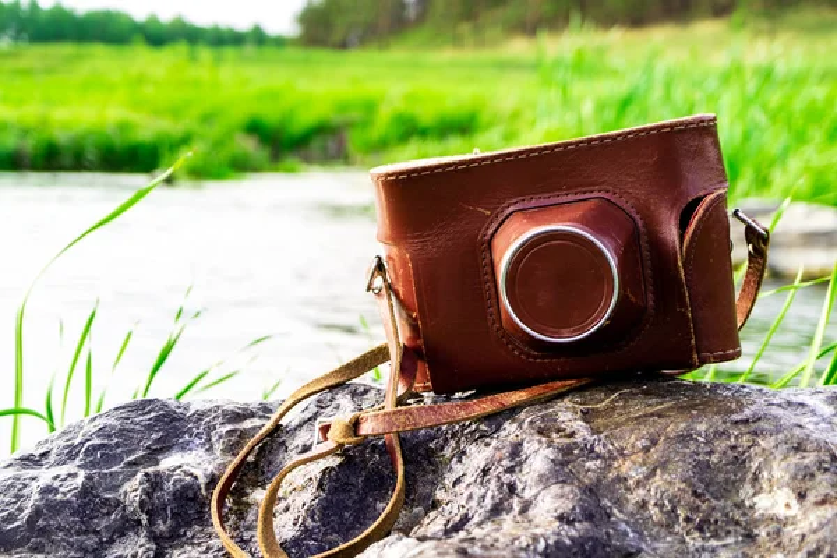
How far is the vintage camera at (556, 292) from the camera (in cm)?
49.9
